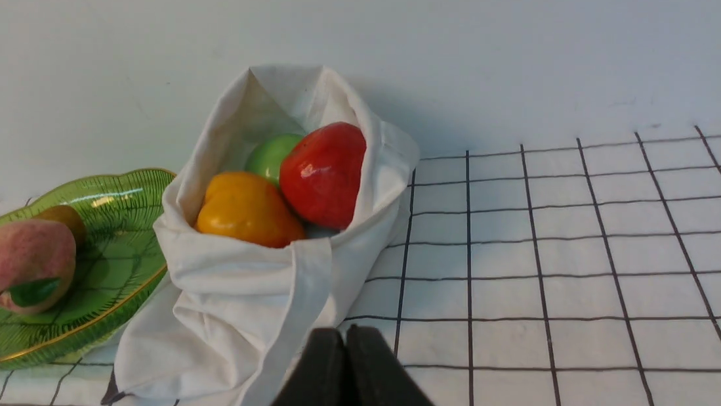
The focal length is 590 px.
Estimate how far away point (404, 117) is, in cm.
55.5
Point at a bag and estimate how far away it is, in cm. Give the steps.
Position in the image: (214, 336)
Edges: (172, 398), (353, 90)
Size in pixels = √((353 - 172)² + (398 - 90)²) = 357 px
Actual size ≈ 25.8 cm
Distance from the camera = focal length × actual size / size in pixels = 590 × 25.8 / 357 = 42.6 cm
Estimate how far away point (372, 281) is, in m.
0.456
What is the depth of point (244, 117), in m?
0.498
